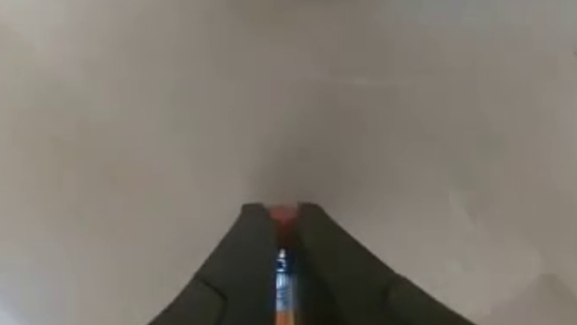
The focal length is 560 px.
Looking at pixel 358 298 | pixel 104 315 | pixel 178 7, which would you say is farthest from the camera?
pixel 104 315

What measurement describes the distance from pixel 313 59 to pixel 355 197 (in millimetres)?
30

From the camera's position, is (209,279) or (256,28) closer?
(209,279)

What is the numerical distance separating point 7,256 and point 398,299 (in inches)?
3.68

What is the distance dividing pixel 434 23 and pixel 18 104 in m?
0.09

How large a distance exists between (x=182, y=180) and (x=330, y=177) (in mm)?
31

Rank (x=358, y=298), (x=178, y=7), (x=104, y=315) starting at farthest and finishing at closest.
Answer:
1. (x=104, y=315)
2. (x=178, y=7)
3. (x=358, y=298)

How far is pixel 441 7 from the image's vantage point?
10.7 cm

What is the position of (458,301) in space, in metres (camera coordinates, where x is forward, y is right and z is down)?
(0.128, 0.037, 0.030)

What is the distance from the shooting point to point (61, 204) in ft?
0.39

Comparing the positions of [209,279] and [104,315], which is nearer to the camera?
[209,279]

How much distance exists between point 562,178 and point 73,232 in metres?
0.10

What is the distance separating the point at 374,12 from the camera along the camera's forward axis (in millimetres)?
107

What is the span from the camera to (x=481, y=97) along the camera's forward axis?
0.370ft

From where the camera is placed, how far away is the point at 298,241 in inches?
3.48

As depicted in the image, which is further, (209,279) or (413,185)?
(413,185)

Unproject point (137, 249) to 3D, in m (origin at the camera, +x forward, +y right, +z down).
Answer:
(0.122, -0.034, 0.019)

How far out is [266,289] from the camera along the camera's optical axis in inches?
2.73

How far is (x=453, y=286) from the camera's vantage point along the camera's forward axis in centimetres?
12.7

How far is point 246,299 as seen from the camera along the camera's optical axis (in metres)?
0.07

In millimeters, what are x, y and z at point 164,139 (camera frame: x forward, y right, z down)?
(114, -26, -5)

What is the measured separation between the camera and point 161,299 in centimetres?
12.6
